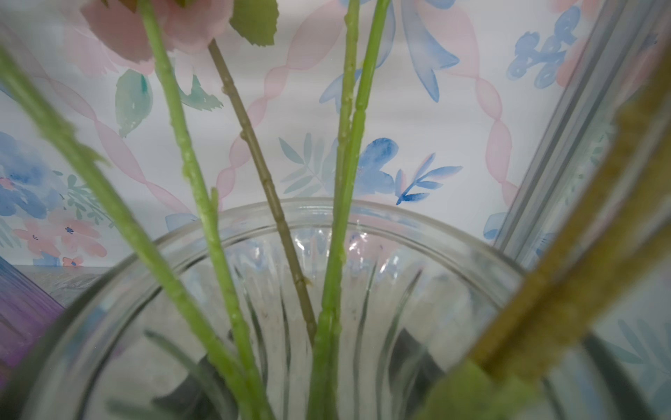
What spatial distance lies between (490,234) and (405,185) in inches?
7.14

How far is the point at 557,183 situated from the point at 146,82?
565mm

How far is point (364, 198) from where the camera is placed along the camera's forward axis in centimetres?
37.4

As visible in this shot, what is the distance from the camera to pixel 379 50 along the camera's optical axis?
28.5 cm

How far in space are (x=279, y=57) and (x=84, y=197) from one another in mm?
372

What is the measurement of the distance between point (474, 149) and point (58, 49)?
55.5 cm

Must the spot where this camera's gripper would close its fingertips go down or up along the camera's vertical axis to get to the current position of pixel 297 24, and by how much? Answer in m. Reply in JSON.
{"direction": "up", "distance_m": 0.254}

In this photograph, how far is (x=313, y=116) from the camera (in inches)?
12.62

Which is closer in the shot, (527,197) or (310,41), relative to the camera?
(310,41)

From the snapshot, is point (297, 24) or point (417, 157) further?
point (417, 157)

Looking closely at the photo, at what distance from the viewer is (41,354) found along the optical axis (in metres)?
0.07

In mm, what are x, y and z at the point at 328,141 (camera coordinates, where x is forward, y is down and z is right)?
(336, -91, 16)

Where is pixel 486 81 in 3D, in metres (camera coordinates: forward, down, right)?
(0.298, -0.153, 0.216)

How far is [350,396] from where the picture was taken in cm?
11.2

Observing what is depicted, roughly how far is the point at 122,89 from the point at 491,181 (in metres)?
0.53

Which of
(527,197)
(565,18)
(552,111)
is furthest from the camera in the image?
(527,197)

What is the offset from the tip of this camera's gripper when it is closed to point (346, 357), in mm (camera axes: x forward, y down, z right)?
(123, 77, 28)

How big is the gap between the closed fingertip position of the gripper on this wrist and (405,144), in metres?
0.31

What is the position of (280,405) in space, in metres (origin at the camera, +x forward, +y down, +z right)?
(0.060, 0.047, -0.009)

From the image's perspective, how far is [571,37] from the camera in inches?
10.86

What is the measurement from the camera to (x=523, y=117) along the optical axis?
317mm

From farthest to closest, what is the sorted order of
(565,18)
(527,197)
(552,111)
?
(527,197)
(552,111)
(565,18)

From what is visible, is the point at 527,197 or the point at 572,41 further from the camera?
the point at 527,197

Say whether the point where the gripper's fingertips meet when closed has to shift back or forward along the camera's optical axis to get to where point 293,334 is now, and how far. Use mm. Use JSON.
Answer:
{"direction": "forward", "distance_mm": 118}

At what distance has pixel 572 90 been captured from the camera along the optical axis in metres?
0.29

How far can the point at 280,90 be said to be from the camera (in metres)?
0.31

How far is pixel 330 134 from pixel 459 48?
182 millimetres
